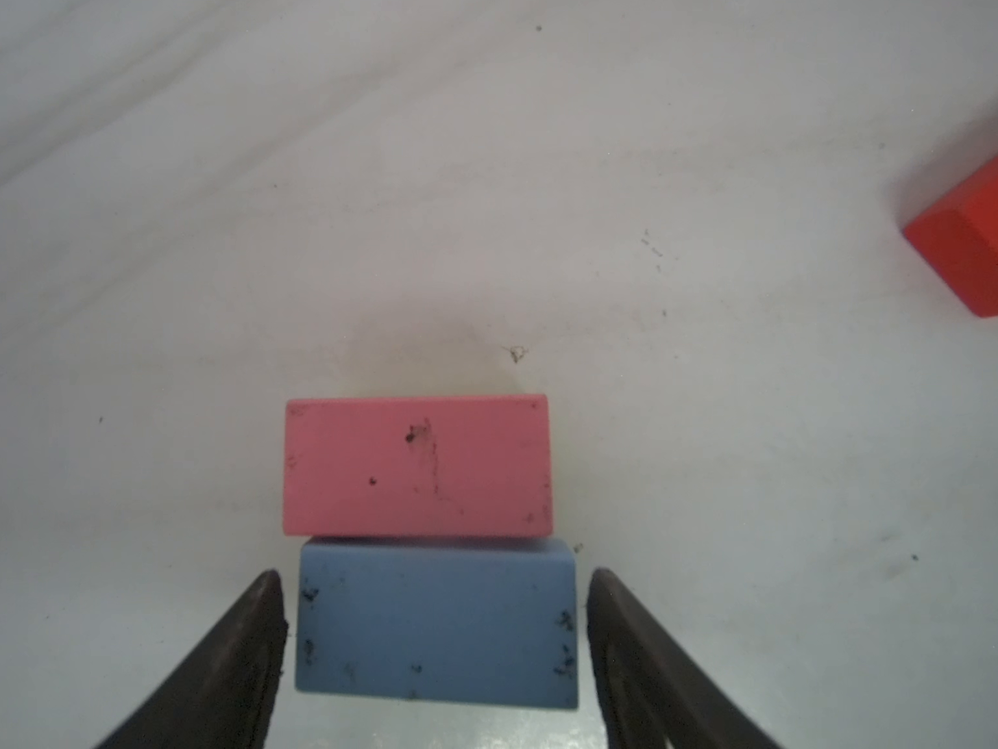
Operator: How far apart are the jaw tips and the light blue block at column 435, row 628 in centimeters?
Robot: 0.6
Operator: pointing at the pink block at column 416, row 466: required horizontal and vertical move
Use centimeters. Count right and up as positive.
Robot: [-0.4, +2.1]
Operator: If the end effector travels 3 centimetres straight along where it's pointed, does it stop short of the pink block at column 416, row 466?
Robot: no
